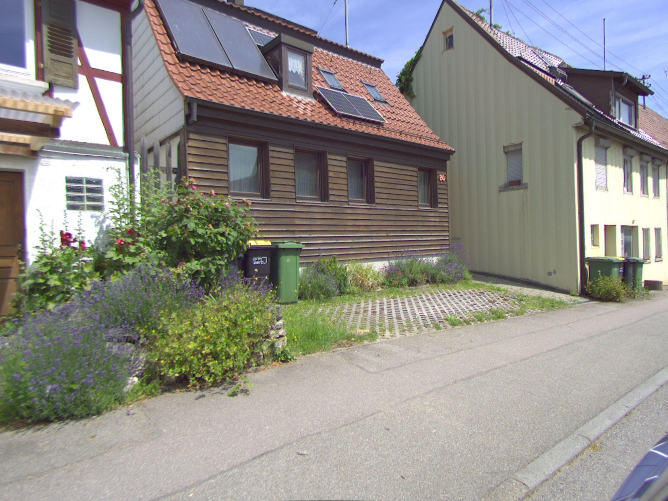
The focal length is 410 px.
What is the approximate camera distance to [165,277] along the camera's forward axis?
3.96 metres

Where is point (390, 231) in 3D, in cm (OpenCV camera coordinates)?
(138, -46, 1010)

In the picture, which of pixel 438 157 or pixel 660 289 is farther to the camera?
pixel 660 289

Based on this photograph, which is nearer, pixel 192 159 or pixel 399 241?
pixel 192 159

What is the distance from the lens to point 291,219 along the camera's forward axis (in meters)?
8.17

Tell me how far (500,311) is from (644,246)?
383 inches

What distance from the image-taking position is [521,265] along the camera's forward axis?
11984 millimetres

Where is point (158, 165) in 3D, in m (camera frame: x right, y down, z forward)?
(-2.86, -1.33, 6.71)

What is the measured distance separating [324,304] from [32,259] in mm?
4405

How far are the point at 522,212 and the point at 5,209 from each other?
11665 millimetres

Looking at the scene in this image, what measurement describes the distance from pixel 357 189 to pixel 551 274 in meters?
5.82

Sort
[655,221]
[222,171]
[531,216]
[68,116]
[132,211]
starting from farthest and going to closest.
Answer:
[655,221] > [531,216] > [222,171] > [132,211] > [68,116]

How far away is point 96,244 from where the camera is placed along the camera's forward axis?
19.7ft

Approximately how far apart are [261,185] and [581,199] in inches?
327

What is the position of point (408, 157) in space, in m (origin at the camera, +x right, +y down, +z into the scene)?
(1.91, -2.28, 10.57)

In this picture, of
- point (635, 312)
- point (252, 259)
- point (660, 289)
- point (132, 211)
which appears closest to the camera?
point (132, 211)

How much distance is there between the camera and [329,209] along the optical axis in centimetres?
879

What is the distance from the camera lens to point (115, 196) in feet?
19.5

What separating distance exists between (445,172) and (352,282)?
481cm

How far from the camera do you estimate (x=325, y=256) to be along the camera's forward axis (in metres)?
8.68

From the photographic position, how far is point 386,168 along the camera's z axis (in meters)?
10.1

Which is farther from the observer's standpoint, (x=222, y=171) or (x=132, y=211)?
(x=222, y=171)

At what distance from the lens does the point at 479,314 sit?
7.40 m
